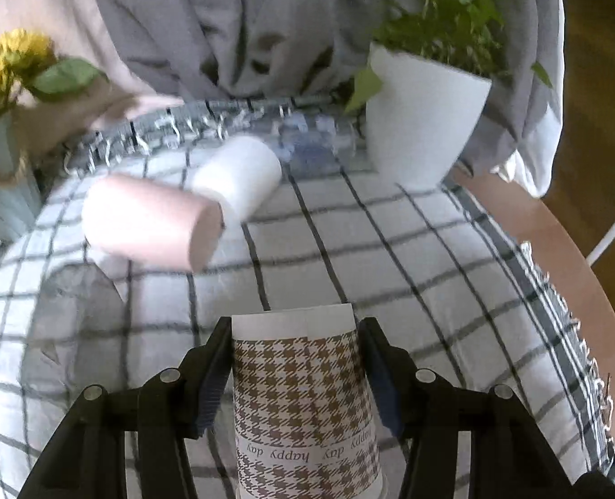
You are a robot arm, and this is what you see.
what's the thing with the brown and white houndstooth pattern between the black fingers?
a patterned cup
Please estimate how far the paper cup @ column 305, row 416 lies from the white plant pot @ column 422, row 119. Roughly is fine. Don't use digits.
twenty-six centimetres
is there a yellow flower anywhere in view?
yes, there is
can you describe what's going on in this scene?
a black gripper is around a brown and white patterned cup over a table with a black and white checked cloth. a pink cup and a white cup lie on their sides nearby, with a couple of see-through containers around too. there's a leafy plant in a white pot, a yellow flower and some draped grey fabric toward the back.
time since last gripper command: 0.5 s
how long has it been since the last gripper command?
it's been 0.5 seconds since the last gripper command.
